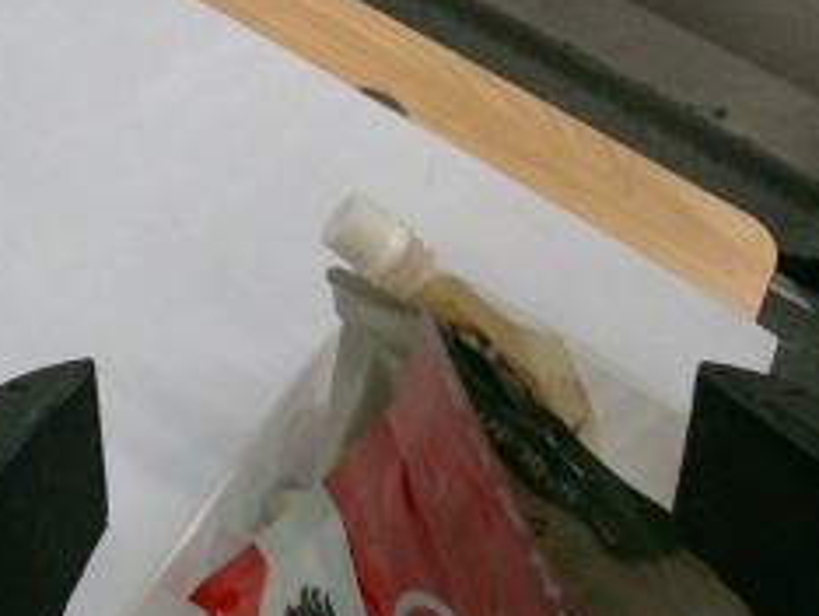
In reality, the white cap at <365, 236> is 1.7 cm wide.
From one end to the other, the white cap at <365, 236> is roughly 2.9 cm.
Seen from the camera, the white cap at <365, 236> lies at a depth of 19.5 cm.
